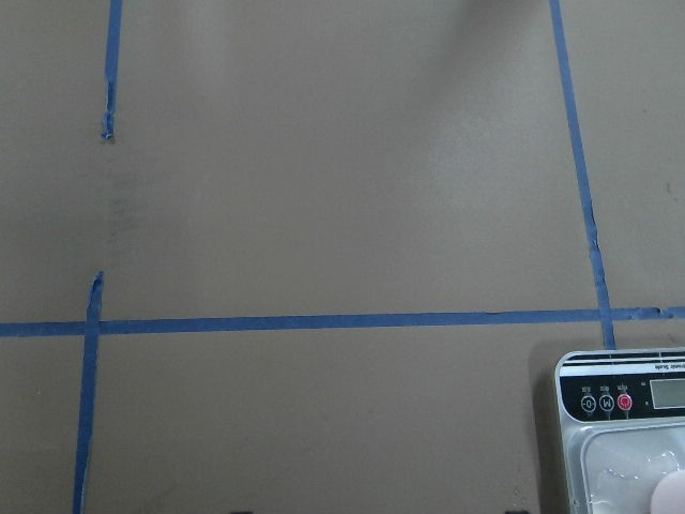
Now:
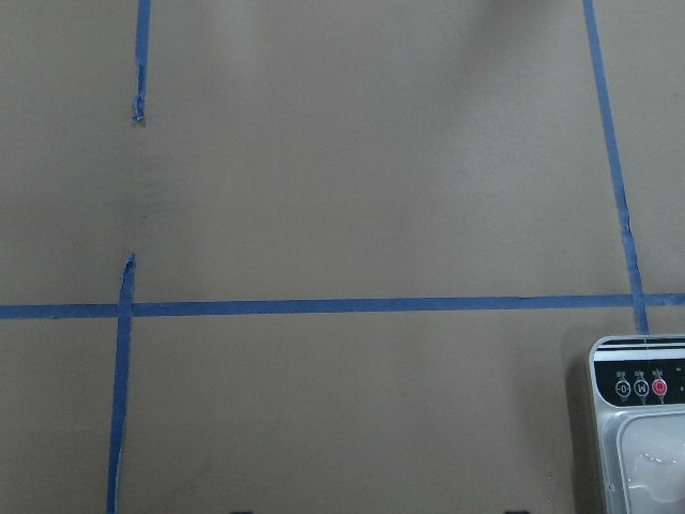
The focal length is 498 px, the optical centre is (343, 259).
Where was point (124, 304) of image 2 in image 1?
[91, 322]
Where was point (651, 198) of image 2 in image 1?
[618, 213]
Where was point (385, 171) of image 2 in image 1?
[355, 188]
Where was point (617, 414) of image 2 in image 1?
[582, 429]
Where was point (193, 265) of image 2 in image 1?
[161, 282]
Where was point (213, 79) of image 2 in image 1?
[183, 96]
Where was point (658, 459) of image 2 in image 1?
[622, 475]
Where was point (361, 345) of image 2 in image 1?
[329, 361]
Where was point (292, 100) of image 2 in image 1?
[262, 116]
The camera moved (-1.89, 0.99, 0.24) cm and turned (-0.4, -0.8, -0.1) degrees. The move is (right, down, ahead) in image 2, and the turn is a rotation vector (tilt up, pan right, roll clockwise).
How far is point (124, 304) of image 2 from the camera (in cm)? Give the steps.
Match in image 1: (91, 322)
Lens distortion: small
Without the rotation = (91, 322) rotated by (0.4, 0.8, 0.1) degrees = (100, 318)
Disparity in x = 100 - 124 = -24 px
Pixels from centre = 100 - 343 = -243 px
Depth = (focal length * move right - pixels from centre * move ahead) / disparity = (498 * (-1.89) - (-243) * 0.24) / (-24) = (-941.22 - (-58.32)) / (-24) = -882.9 / (-24) = 36.8 cm
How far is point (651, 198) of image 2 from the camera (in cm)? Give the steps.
Match in image 1: (618, 213)
Lens distortion: small
Without the rotation = (618, 213) rotated by (0.4, 0.8, 0.1) degrees = (627, 210)
Disparity in x = 627 - 651 = -24 px
Pixels from centre = 627 - 343 = 284 px
Depth = (focal length * move right - pixels from centre * move ahead) / disparity = (498 * (-1.89) - 284 * 0.24) / (-24) = (-941.22 - 68.16) / (-24) = -1009.38 / (-24) = 42.1 cm
